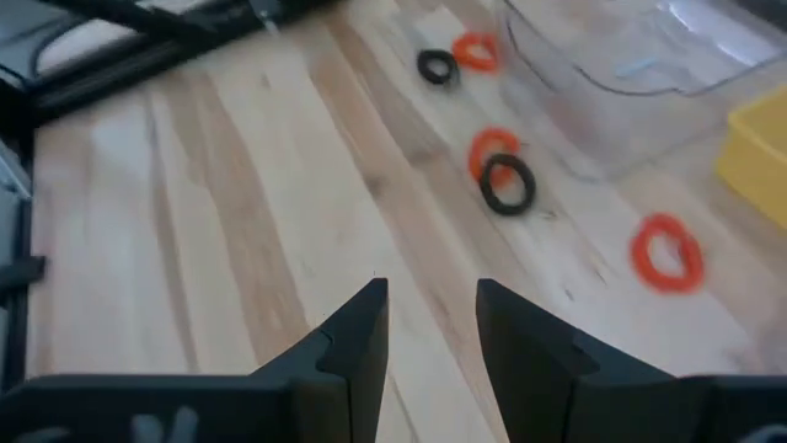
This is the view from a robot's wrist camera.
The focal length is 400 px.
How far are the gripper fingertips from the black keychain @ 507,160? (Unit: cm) 24 centimeters
